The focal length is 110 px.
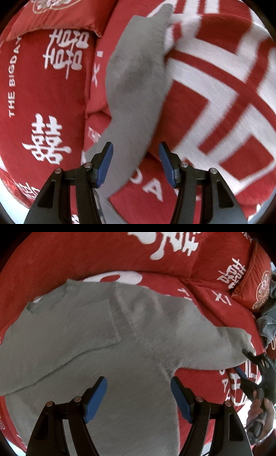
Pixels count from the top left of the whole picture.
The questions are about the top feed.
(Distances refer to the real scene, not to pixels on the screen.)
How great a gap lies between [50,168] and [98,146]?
0.30 metres

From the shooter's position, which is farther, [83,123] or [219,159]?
[83,123]

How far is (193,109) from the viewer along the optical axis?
0.323ft

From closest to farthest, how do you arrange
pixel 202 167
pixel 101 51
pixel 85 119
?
pixel 202 167
pixel 101 51
pixel 85 119

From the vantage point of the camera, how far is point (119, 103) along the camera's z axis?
17.6cm

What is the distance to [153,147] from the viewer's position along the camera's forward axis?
0.14 m

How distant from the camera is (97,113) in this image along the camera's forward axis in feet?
1.02

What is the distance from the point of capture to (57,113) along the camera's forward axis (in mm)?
289

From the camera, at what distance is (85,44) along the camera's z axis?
0.24 m

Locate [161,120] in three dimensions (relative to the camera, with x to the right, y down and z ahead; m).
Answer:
(0.033, 0.003, 0.129)

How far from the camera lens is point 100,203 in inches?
9.47

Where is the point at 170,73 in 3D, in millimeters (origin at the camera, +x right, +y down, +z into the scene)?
(39, -49, 109)

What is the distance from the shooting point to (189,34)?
0.08 metres

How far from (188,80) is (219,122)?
5.3 cm

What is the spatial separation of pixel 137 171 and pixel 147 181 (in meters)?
0.02

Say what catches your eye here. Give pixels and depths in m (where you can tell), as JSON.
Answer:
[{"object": "red bedspread", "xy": [224, 86], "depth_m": 0.069}, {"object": "outstretched sleeve", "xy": [136, 83]}]

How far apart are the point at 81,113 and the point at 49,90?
0.468ft

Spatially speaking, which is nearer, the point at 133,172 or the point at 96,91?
the point at 133,172
